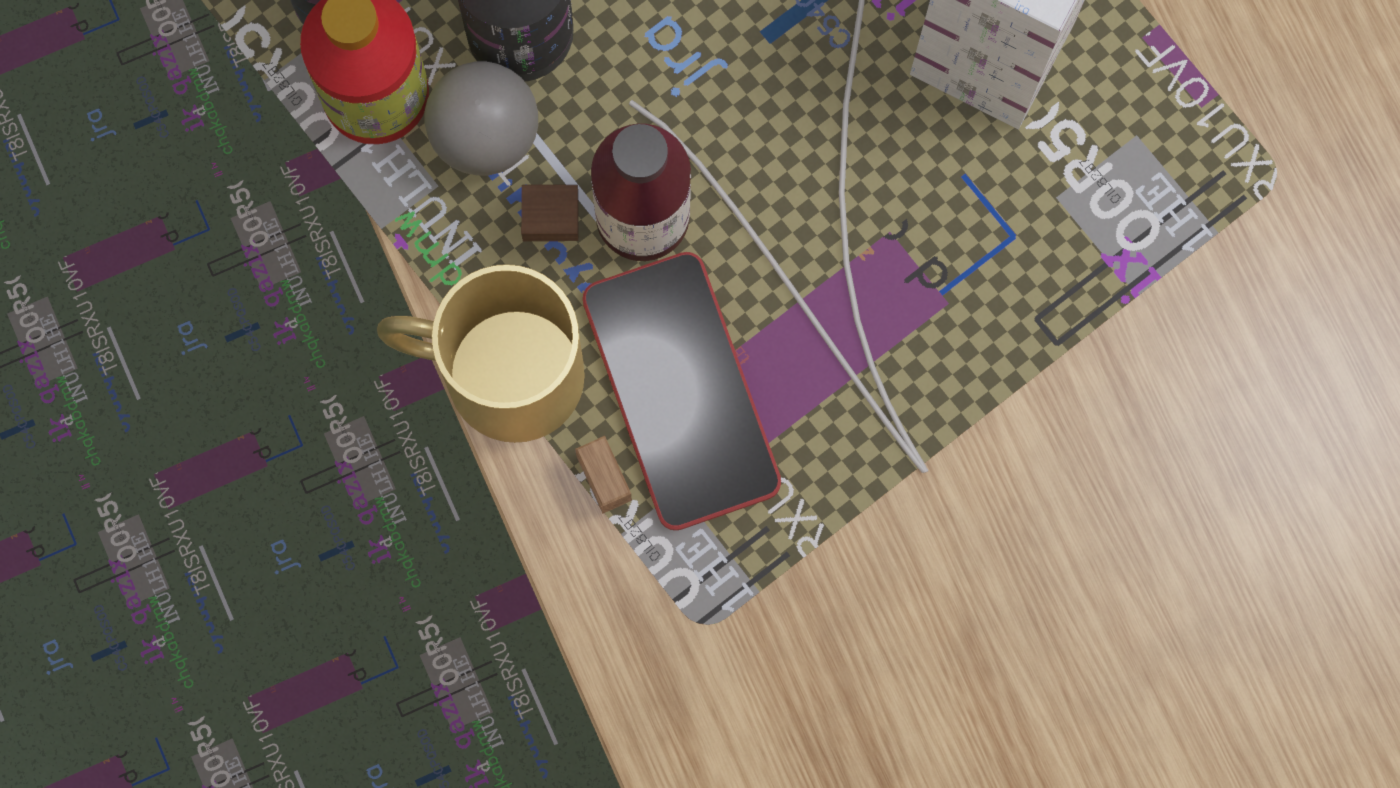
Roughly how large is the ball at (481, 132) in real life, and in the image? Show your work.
True size ≈ 6.5 cm
Opposite edges: (481, 62), (481, 175)
Apparent size = 175 − 62 = 113 px
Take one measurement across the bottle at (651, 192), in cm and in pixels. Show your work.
True size ≈ 5.4 cm
Opposite edges: (593, 192), (689, 192)
Apparent size = 689 − 593 = 96 px
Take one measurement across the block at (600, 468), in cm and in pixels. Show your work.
True size ≈ 4.0 cm
Opposite edges: (589, 443), (618, 506)
Apparent size = √((618 − 589)² + (506 − 443)²) = 69 px
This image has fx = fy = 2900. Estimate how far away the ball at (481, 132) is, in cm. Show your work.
Distance = focal length × true size ÷ apparent size = 2900 × 6.5 ÷ 113 = 166.8 cm
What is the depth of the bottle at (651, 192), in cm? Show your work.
Distance = focal length × true size ÷ apparent size = 2900 × 5.4 ÷ 96 = 163.1 cm
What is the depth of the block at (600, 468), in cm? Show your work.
Distance = focal length × true size ÷ apparent size = 2900 × 4.0 ÷ 69 = 168.1 cm
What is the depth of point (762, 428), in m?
1.70
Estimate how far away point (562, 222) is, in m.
1.71
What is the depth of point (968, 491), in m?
1.70
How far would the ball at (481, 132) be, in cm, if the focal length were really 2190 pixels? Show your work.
Distance = focal length × true size ÷ apparent size = 2190 × 6.5 ÷ 113 = 126.0 cm
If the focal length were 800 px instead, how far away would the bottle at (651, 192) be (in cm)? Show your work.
Distance = focal length × true size ÷ apparent size = 800 × 5.4 ÷ 96 = 45.0 cm
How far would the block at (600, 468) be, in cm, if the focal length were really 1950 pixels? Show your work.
Distance = focal length × true size ÷ apparent size = 1950 × 4.0 ÷ 69 = 113.0 cm
